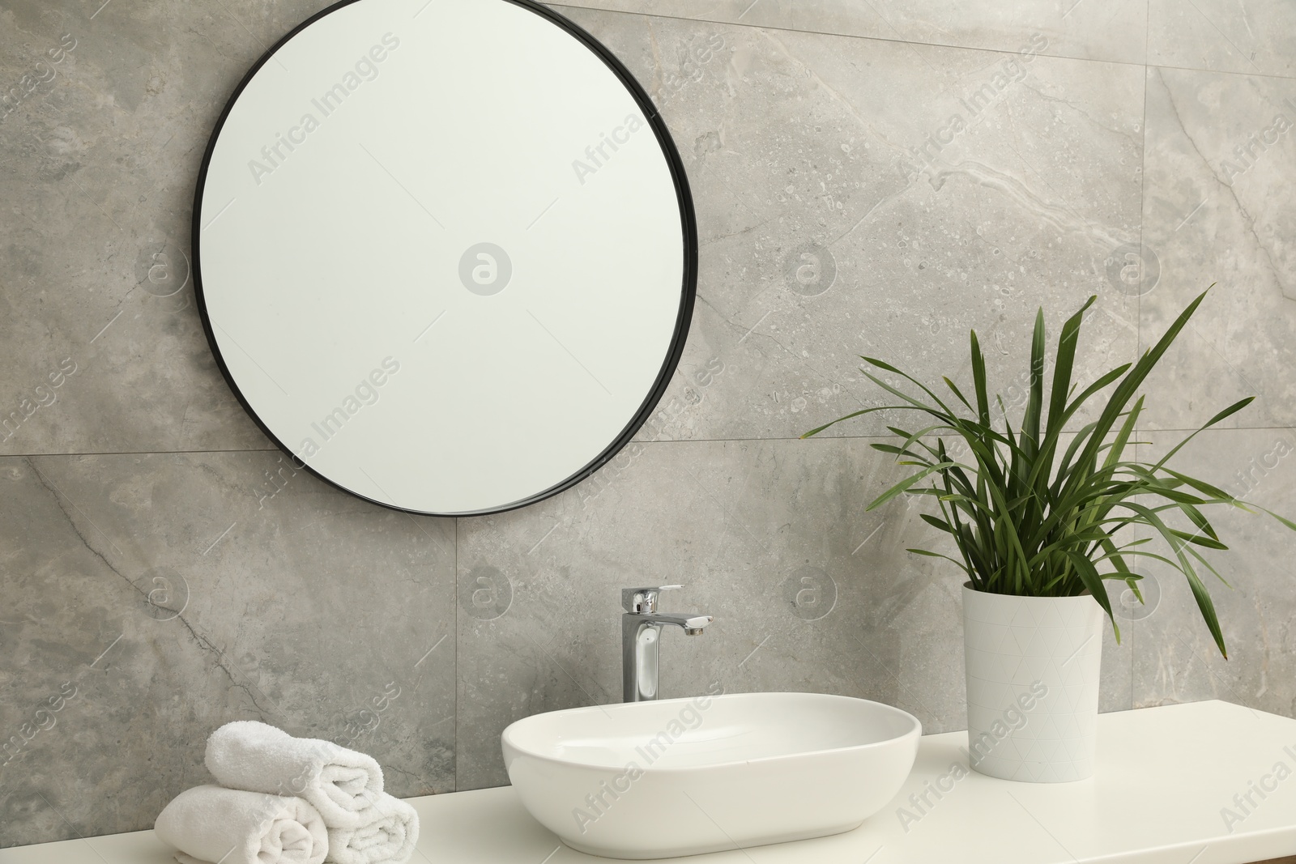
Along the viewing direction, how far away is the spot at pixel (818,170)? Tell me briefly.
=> Approximately 2.18 m.
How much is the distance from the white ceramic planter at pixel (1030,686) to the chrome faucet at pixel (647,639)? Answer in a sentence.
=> It comes to 0.51 m.
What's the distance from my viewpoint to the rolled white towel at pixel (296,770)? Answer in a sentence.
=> The depth is 1.73 m.
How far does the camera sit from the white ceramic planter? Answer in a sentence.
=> The camera is 2.04 m from the white ceramic planter.
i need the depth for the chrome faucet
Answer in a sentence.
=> I'd say 2.03 m.
